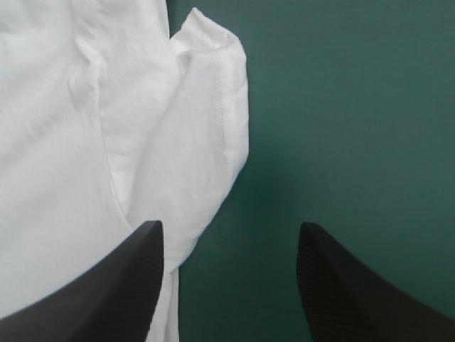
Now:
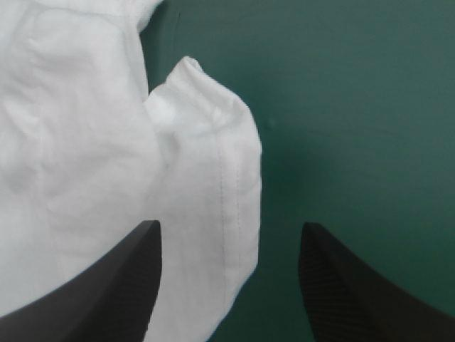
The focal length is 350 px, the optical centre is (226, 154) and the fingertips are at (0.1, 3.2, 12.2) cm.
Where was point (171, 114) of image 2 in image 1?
[185, 50]
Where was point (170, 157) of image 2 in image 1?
[185, 70]
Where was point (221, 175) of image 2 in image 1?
[220, 76]
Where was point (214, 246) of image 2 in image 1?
[217, 131]
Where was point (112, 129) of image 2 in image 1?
[148, 50]
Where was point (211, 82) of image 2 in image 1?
[212, 23]
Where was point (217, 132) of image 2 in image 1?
[216, 50]
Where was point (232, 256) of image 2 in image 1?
[230, 139]
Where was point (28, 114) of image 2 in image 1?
[91, 47]
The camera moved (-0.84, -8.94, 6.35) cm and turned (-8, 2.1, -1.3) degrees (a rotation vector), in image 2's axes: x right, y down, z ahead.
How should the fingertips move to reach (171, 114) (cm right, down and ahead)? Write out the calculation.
In image 1: (185, 50)
Lens distortion: small
With the camera's turn undone = (185, 50) rotated by (8, -2.1, 1.3) degrees = (172, -8)
Parallax in y = -8 - 114 = -122 px
Pixels from centre = -8 - 154 = -162 px
Depth = (focal length * move down - pixels from centre * move ahead) / parallax = (350 * (-8.94) - (-162) * 6.35) / (-122) = (-3129 - (-1028.7)) / (-122) = -2100.3 / (-122) = 17.2 cm
Right of the camera = (x - centre x) * depth / focal length = (171 - 226) * 17.2 / 350 = -2.7 cm
Down from the camera = (y - centre y) * depth / focal length = (114 - 154) * 17.2 / 350 = -2.0 cm
Offset = (right, down, depth) - fingertips = (-2.7, -2.0, 17.2) - (0.1, 3.2, 12.2) = (-2.8, -5.2, 5.0) cm
If I closed now, would that point be between the fingertips? no
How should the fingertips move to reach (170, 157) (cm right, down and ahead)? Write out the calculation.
In image 1: (185, 70)
Lens distortion: small
With the camera's turn undone = (185, 70) rotated by (8, -2.1, 1.3) degrees = (172, 14)
Parallax in y = 14 - 157 = -143 px
Pixels from centre = 14 - 154 = -140 px
Depth = (focal length * move down - pixels from centre * move ahead) / parallax = (350 * (-8.94) - (-140) * 6.35) / (-143) = (-3129 - (-889)) / (-143) = -2240 / (-143) = 15.7 cm
Right of the camera = (x - centre x) * depth / focal length = (170 - 226) * 15.7 / 350 = -2.5 cm
Down from the camera = (y - centre y) * depth / focal length = (157 - 154) * 15.7 / 350 = 0.1 cm
Offset = (right, down, depth) - fingertips = (-2.5, 0.1, 15.7) - (0.1, 3.2, 12.2) = (-2.6, -3.1, 3.5) cm
If I closed now, would that point be between the fingertips? no
